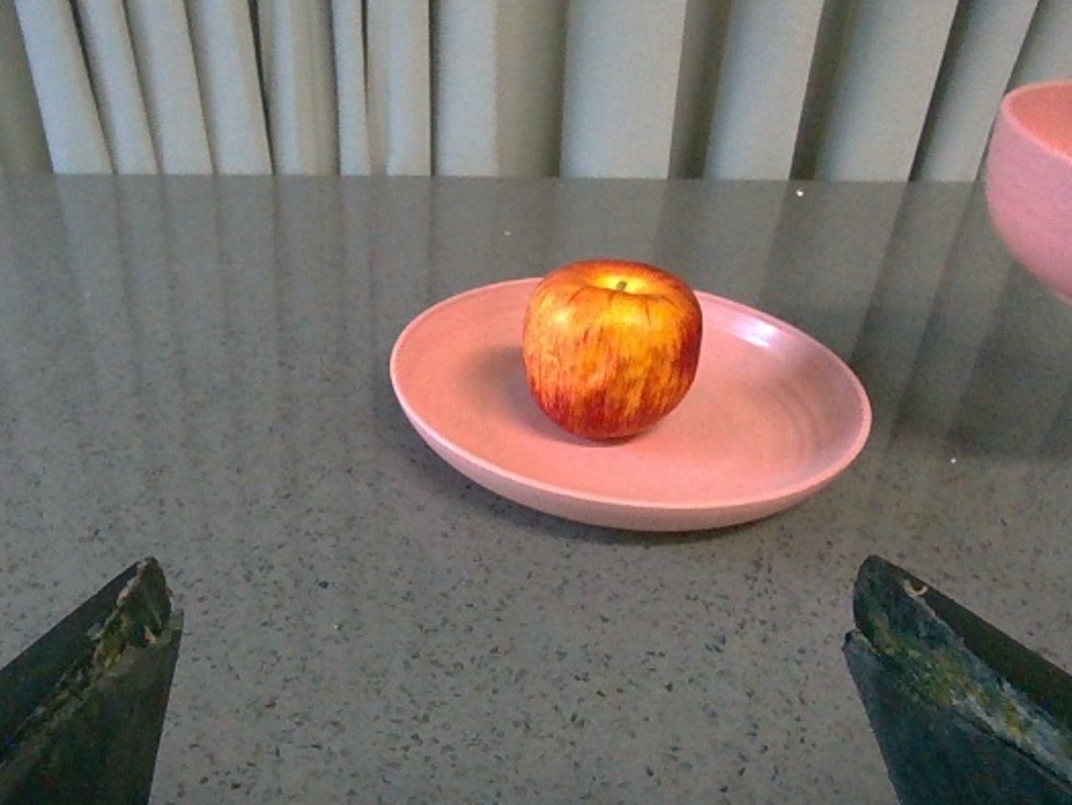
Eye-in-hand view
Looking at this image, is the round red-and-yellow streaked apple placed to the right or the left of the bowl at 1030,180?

left

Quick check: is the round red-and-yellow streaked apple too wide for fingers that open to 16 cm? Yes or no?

no

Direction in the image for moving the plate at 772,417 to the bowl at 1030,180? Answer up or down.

up

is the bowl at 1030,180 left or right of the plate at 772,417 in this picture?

right

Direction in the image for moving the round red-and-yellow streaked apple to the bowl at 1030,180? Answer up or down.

up

